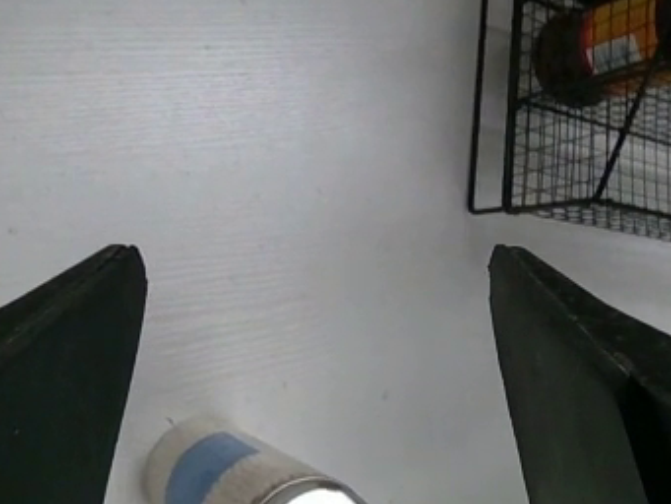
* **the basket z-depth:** 53 cm
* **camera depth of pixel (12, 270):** 39 cm
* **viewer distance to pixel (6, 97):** 39 cm
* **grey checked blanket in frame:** No
